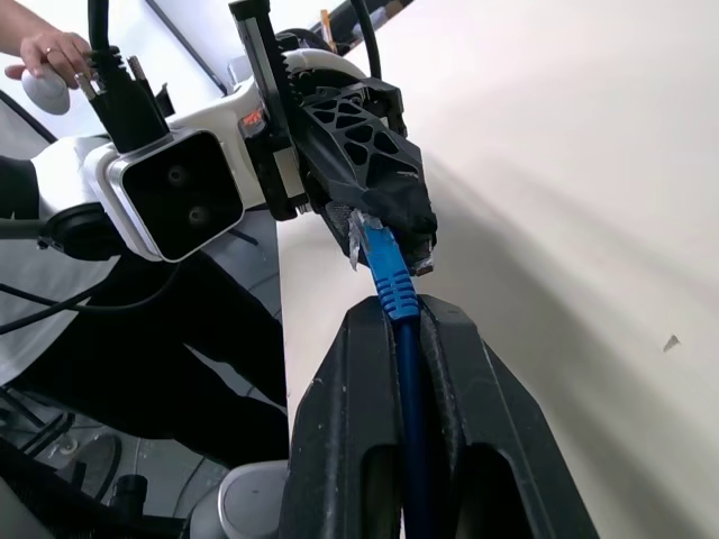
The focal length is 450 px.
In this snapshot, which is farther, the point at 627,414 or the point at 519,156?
the point at 519,156

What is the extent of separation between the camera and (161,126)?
156mm

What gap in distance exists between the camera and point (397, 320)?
81mm

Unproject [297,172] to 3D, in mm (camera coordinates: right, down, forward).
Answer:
(-21, -36, 165)

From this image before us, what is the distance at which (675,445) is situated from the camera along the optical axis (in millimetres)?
126

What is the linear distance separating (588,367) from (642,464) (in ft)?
0.11

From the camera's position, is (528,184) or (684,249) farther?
(528,184)

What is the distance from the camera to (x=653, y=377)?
140 millimetres

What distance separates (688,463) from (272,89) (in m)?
0.16

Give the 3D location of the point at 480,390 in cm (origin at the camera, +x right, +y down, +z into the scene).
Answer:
(1.8, 1.7, 6.3)

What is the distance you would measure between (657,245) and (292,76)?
0.498 ft

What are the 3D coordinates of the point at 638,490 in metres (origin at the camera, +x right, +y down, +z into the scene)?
(0.081, 0.063, 0.125)

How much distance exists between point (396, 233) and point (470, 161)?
0.20 m

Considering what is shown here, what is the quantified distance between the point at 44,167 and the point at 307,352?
0.612 ft

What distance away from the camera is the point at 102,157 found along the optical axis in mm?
151

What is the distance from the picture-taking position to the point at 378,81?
16.0 centimetres

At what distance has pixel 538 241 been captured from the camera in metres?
0.20

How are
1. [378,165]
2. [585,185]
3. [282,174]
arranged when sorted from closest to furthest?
[378,165] < [282,174] < [585,185]

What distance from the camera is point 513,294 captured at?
192 mm

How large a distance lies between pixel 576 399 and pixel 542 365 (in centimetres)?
1.8

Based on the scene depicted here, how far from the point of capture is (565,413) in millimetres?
149

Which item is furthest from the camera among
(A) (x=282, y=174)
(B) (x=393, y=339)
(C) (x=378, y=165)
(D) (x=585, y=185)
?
(D) (x=585, y=185)
